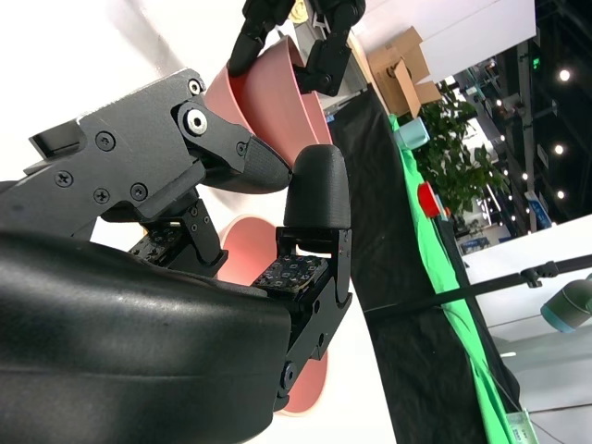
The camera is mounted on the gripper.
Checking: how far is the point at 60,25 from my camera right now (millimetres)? ~232mm
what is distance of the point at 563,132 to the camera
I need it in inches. ~175.2in
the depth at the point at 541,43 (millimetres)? ~4202mm
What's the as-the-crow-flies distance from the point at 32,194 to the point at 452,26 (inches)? ~99.2in
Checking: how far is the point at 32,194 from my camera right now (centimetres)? ~6.1cm
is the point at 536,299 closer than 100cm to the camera Nope
